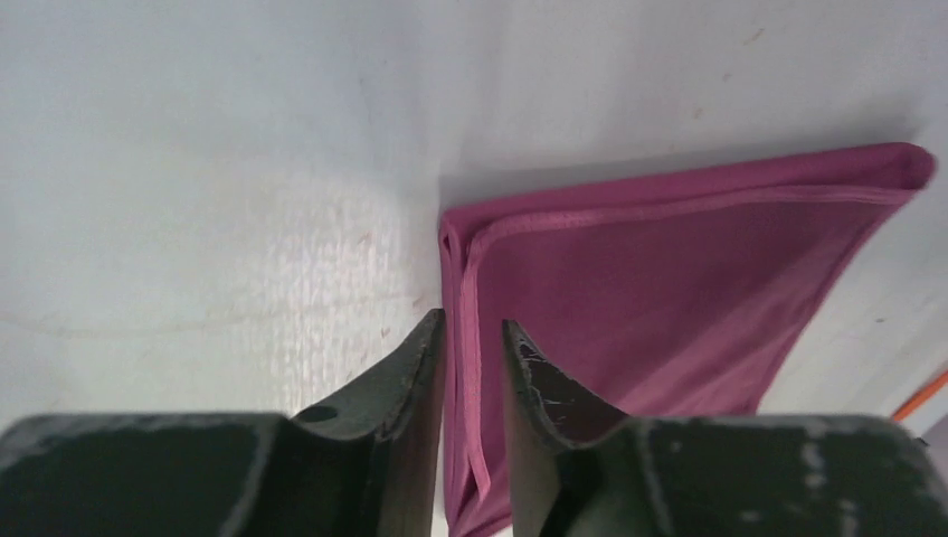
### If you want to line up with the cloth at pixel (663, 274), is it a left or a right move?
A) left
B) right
B

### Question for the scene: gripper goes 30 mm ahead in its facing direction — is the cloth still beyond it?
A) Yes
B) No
A

